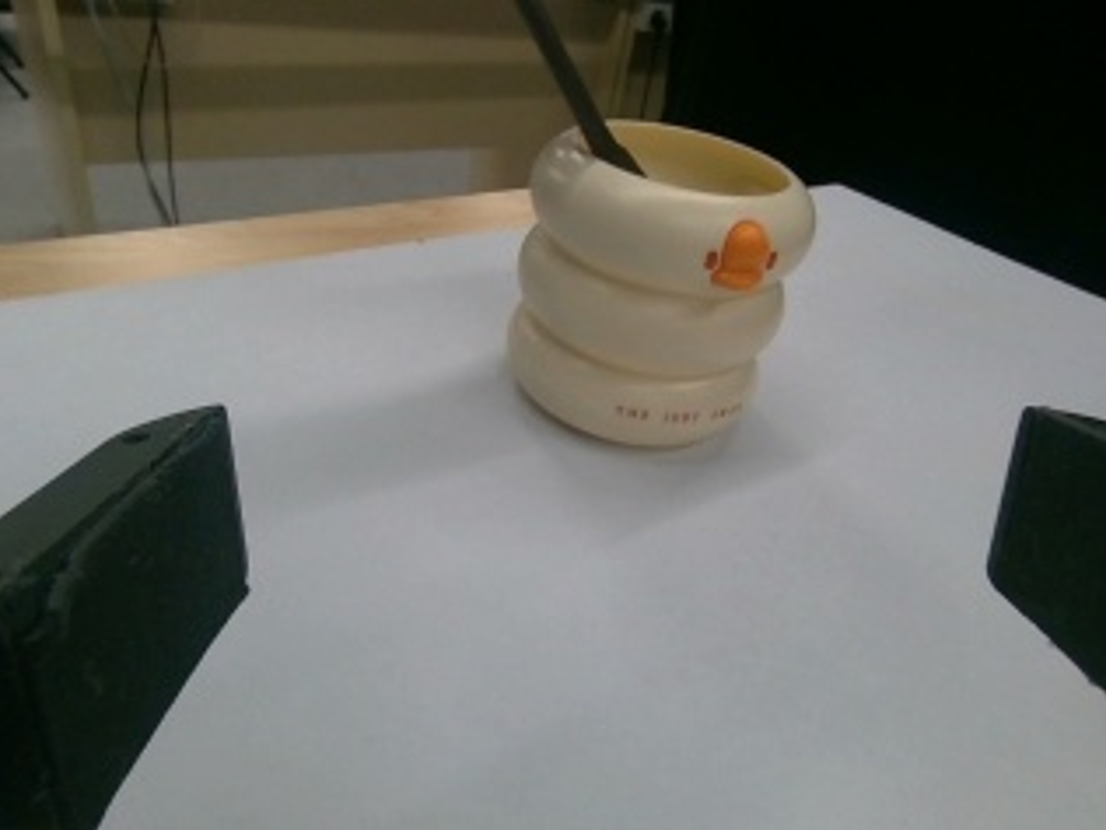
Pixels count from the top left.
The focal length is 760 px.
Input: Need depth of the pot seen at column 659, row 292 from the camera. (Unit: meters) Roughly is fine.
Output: The depth is 0.25 meters.
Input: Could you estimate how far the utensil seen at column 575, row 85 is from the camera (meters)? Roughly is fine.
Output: Roughly 0.23 meters.
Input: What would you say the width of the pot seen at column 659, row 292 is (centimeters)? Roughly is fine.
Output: Just about 10 centimeters.
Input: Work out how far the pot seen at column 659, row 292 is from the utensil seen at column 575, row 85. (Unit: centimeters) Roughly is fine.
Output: 7 centimeters
